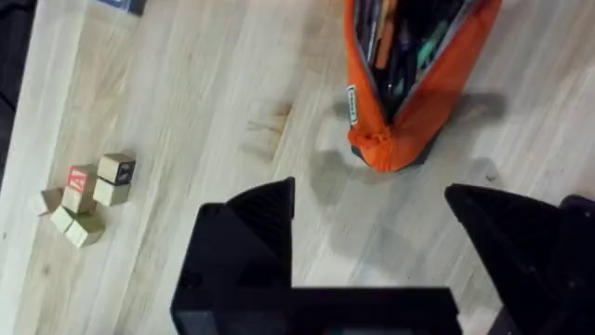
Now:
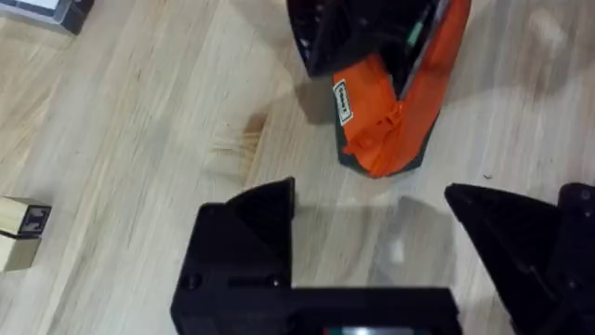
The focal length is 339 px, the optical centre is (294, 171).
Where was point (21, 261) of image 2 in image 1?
[119, 200]
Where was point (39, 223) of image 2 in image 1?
[128, 173]
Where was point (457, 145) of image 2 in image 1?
[467, 145]
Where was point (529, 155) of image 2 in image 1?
[539, 162]
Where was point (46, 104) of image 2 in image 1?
[124, 78]
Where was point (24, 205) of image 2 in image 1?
[117, 162]
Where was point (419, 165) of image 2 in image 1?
[423, 163]
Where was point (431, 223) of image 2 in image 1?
[426, 213]
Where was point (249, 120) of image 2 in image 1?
[278, 104]
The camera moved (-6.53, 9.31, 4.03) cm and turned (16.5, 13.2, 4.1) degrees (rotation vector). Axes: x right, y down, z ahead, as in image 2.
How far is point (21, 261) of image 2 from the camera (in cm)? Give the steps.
Same point in image 1: (119, 200)
Lens distortion: small
Without the rotation = (119, 200) rotated by (-16.5, -13.2, -4.1) degrees = (-10, 339)
Disparity in y = 339 - 261 = 78 px
Pixels from centre = 339 - 171 = 168 px
Depth = (focal length * move down - pixels from centre * move ahead) / disparity = (339 * 9.31 - 168 * 4.03) / 78 = (3156.09 - 677.04) / 78 = 2479.05 / 78 = 31.8 cm
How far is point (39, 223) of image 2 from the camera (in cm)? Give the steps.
Same point in image 1: (128, 173)
Lens distortion: small
Without the rotation = (128, 173) rotated by (-16.5, -13.2, -4.1) degrees = (7, 301)
Disparity in y = 301 - 223 = 78 px
Pixels from centre = 301 - 171 = 130 px
Depth = (focal length * move down - pixels from centre * move ahead) / disparity = (339 * 9.31 - 130 * 4.03) / 78 = (3156.09 - 523.9) / 78 = 2632.19 / 78 = 33.7 cm
